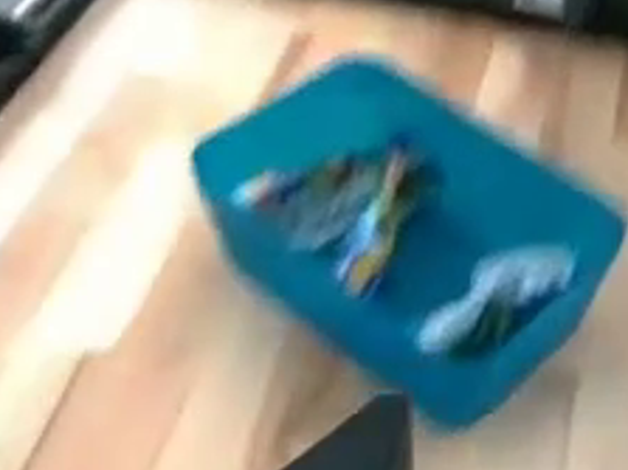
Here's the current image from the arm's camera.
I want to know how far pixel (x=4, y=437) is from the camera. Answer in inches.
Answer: About 16.7 in.
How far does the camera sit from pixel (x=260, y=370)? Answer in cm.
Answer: About 44.3 cm.
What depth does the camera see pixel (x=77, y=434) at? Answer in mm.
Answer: About 424 mm.
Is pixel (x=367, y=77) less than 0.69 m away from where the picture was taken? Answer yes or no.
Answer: Yes.
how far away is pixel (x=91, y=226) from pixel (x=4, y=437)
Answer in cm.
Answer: About 13.0 cm.
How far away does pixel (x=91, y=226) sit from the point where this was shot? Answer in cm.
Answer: About 51.3 cm.
